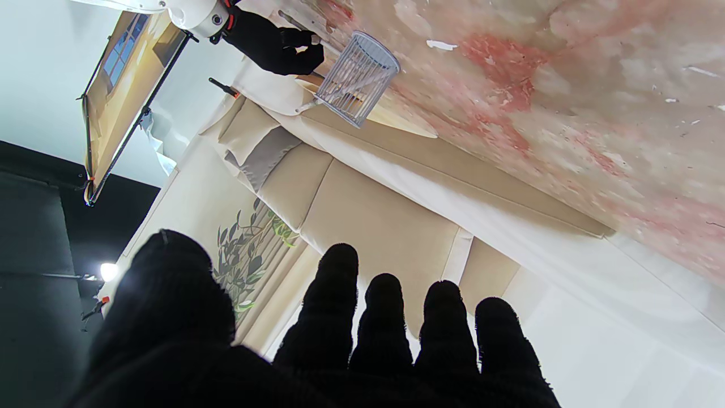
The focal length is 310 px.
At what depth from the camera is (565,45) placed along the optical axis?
0.192m

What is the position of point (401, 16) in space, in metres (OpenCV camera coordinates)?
(0.032, -0.181, 0.289)

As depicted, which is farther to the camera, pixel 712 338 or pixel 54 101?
pixel 54 101

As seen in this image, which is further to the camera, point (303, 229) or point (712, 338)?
point (303, 229)

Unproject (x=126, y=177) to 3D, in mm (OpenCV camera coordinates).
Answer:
(-3740, -497, 4775)

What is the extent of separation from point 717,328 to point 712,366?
50 millimetres

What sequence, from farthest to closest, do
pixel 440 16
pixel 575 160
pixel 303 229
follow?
pixel 303 229 → pixel 575 160 → pixel 440 16

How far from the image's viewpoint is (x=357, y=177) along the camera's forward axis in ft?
2.551

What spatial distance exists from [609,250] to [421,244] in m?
0.308

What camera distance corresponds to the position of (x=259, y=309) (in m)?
0.815

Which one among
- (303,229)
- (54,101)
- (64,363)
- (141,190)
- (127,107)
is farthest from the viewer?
(141,190)

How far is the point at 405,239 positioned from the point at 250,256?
49.0 centimetres

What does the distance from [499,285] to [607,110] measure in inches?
14.88

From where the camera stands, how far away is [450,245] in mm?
601

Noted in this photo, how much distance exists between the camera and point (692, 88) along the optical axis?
16.0 cm

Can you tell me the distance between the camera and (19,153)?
3.992 metres

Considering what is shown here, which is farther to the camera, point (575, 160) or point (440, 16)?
point (575, 160)

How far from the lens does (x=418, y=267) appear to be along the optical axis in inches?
24.29

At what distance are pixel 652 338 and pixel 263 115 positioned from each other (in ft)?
3.428

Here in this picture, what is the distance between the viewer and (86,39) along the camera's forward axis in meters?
2.666

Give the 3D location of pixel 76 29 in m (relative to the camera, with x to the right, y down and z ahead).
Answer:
(-2.457, -1.519, 2.565)

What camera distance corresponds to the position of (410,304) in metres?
0.598

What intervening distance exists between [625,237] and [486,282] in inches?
8.65
